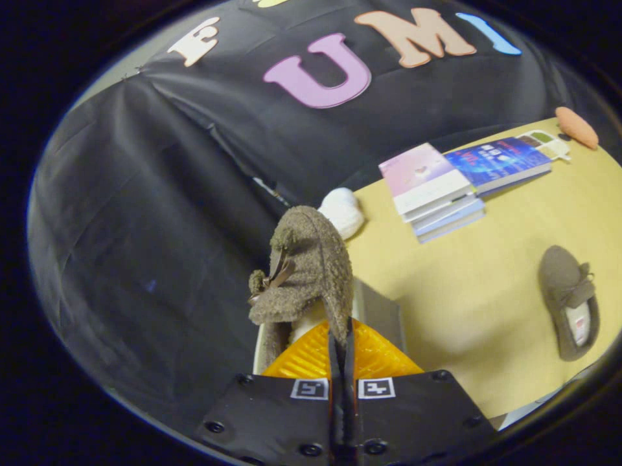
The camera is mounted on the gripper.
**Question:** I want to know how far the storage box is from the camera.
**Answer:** About 10.8 inches.

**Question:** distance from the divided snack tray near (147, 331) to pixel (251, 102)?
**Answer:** I don't see the divided snack tray anywhere in the frame.

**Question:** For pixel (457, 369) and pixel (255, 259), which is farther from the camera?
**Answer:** Pixel (255, 259).

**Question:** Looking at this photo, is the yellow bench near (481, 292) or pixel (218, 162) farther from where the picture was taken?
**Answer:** Pixel (218, 162).

